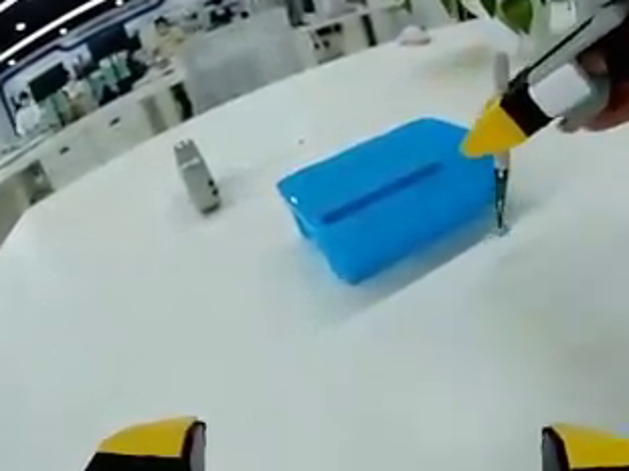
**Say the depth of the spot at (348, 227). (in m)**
Approx. 0.288 m

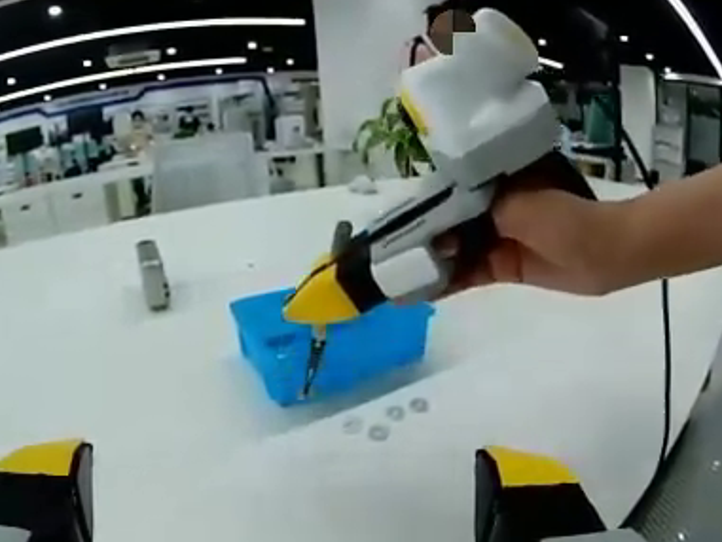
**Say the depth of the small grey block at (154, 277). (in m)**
Approx. 0.459 m

